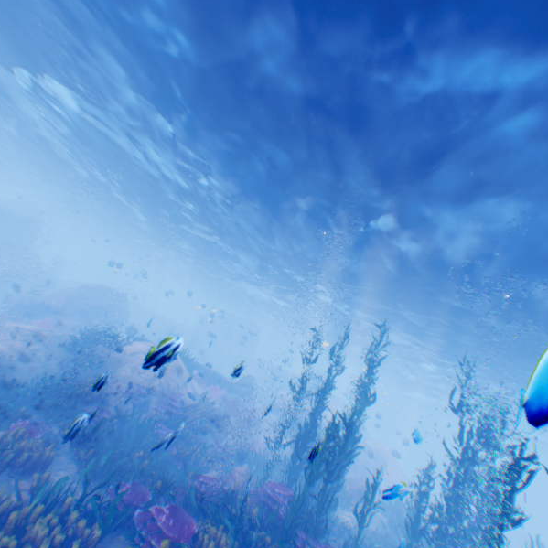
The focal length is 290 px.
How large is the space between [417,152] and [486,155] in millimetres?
1801

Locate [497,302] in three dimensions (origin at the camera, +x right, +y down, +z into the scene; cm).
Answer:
(1098, 140, 1418)

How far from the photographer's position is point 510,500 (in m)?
5.71

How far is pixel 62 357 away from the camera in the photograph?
14.6m

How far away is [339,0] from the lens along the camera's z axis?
6.55 m

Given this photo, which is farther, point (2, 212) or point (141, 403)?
point (2, 212)

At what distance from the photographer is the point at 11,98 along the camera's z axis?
60.3 ft

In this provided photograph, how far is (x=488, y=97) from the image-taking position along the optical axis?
686cm

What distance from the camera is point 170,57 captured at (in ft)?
33.1

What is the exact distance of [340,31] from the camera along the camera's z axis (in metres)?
7.07

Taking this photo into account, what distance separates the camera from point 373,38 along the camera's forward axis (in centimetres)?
689

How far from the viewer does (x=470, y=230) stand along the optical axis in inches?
426

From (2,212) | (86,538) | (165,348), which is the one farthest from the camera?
(2,212)

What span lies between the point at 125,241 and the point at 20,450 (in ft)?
129

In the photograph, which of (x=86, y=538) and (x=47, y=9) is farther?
(x=47, y=9)

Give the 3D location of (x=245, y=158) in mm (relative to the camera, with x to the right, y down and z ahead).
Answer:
(-1259, -5162, 13151)

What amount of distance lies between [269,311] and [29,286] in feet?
90.4

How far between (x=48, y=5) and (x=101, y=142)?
8.24 m

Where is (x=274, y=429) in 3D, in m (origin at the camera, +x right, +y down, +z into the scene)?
(0.02, 13.87, 26.07)

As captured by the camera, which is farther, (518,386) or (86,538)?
(518,386)

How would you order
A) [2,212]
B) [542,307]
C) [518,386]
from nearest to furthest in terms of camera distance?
1. [542,307]
2. [518,386]
3. [2,212]

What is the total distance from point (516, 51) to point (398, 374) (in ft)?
135

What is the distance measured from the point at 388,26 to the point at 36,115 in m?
22.2
